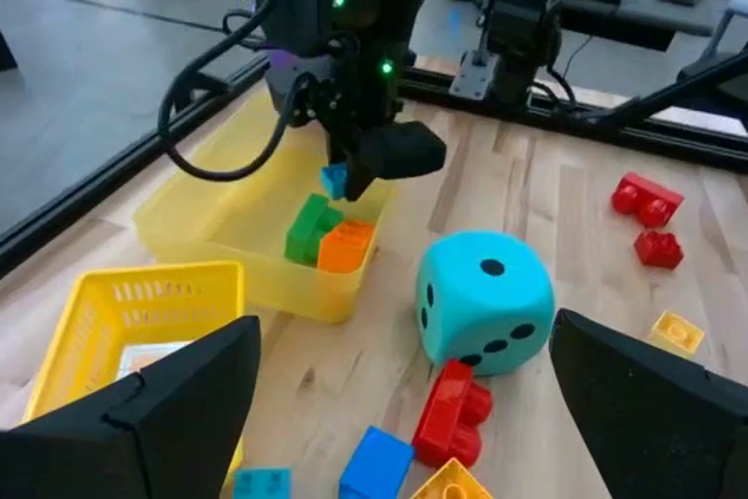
Of the teal die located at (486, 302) and the orange brick located at (341, 250), which is farther away from the fingertips on the gripper? Answer: the orange brick
The teal die stays where it is. Does the blue brick located at (376, 471) need to move up or down in the image to get there? Answer: up
Would the fingertips stop short of the blue brick located at (376, 471) with the gripper advancing 0.073 metres? Write 1 for yes and 0 for no. Answer: 1
